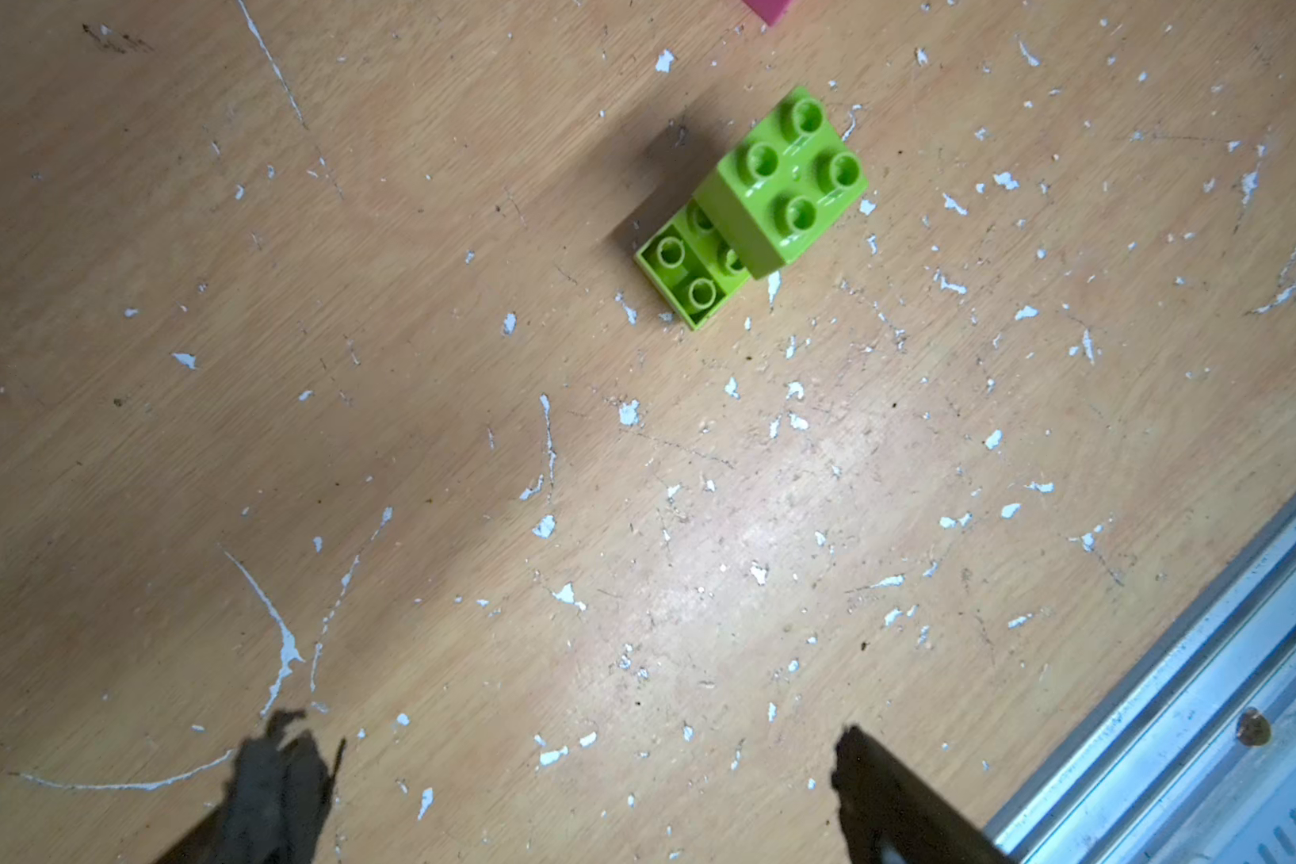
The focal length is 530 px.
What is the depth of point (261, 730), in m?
0.189
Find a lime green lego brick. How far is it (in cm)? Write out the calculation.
Pixel: (781, 187)
Edge pixels: (741, 143), (824, 229)
Size in pixels = sqrt((824 - 741)^2 + (229 - 143)^2) = 120 px
Actual size: about 3.0 cm
Depth = focal length * actual size / size in pixels = 530 * 3.0 / 120 = 13.2 cm
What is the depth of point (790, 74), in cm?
19.7
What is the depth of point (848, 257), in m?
0.206
